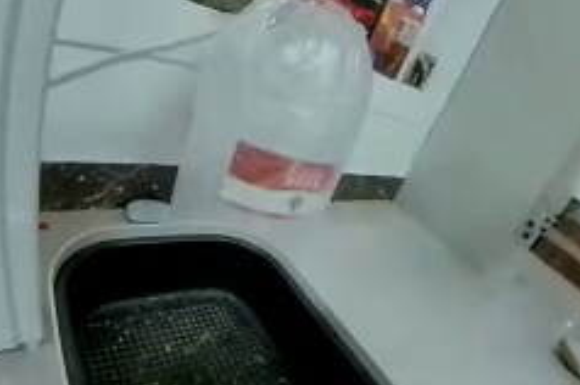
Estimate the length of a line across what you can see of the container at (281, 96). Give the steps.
Physical size ≈ 24.2 cm
Edge pixels: (195, 95), (357, 131)
Size in pixels = √((357 - 195)² + (131 - 95)²) = 166 px
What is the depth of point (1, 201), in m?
0.238
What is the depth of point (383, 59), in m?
1.019
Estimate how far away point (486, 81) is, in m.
1.083
